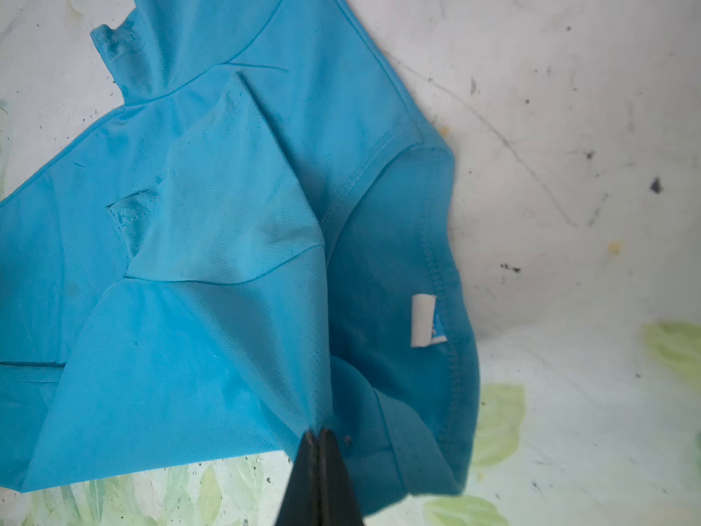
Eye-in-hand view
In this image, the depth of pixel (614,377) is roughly 140 mm.
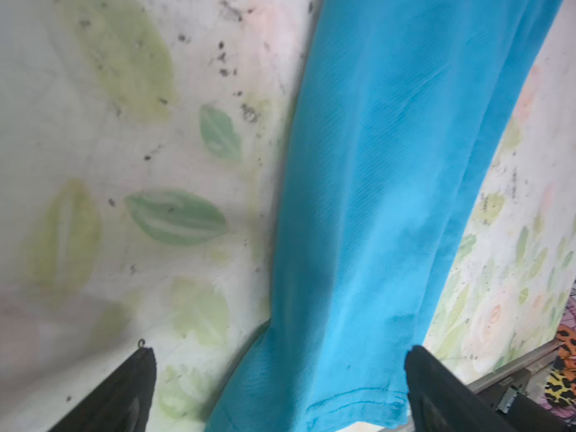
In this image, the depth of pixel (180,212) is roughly 103 mm.
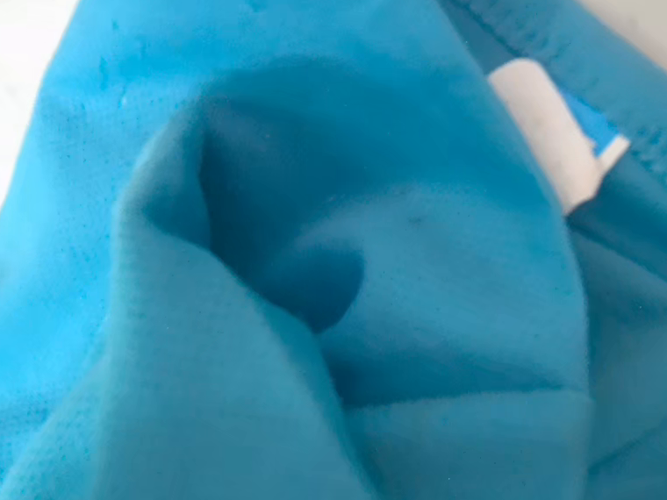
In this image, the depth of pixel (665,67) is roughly 90 mm.
